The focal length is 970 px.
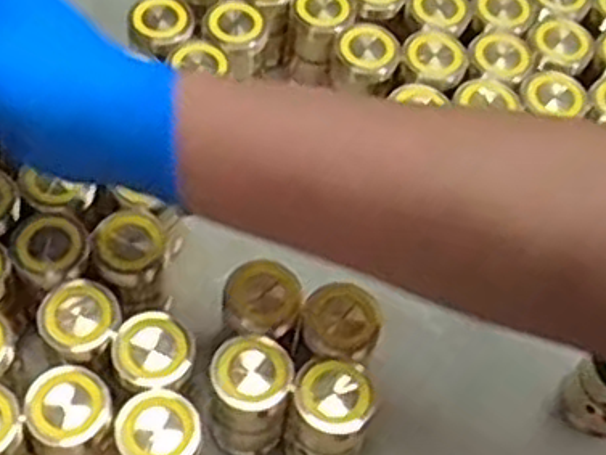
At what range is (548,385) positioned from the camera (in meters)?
0.523

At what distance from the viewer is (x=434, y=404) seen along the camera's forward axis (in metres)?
0.521

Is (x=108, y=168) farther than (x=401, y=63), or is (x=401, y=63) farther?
(x=401, y=63)

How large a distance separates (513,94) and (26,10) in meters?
0.282

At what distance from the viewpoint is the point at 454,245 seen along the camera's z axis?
369mm

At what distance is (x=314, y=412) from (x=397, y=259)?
9.8 centimetres

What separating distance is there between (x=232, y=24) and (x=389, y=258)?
23.3 centimetres

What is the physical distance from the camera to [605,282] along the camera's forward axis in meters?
0.352

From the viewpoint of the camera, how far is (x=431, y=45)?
56.3cm

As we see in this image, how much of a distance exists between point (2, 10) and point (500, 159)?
0.692ft

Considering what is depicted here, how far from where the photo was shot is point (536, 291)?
36.7cm

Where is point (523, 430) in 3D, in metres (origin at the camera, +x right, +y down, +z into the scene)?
(0.115, 0.106, 0.518)

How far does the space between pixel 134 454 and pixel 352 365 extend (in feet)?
0.356

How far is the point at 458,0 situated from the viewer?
1.912 feet

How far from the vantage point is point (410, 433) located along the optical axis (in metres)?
0.503

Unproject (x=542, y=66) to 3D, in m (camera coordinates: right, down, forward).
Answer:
(0.140, -0.095, 0.571)

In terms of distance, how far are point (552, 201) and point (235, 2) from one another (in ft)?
0.917

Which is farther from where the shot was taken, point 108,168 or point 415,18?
point 415,18

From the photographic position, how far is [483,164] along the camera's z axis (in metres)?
0.357

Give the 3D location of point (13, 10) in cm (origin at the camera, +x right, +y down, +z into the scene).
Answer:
(-12.1, -9.1, 39.4)
